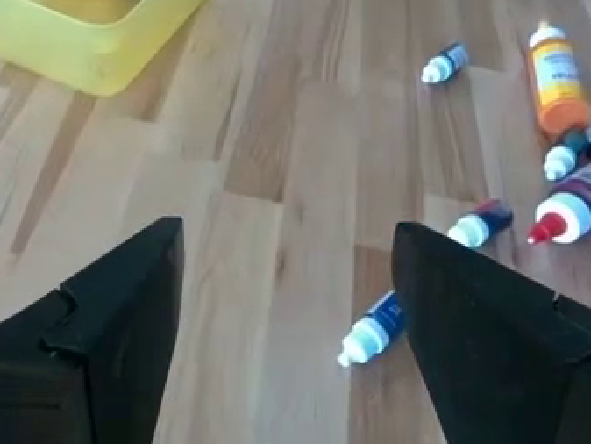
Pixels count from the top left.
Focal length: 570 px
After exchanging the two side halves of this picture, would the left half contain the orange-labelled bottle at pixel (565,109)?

yes

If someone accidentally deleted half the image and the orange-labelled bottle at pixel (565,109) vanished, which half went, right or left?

right

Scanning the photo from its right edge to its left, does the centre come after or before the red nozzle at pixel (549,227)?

after

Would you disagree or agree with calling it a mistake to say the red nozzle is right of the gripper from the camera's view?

disagree

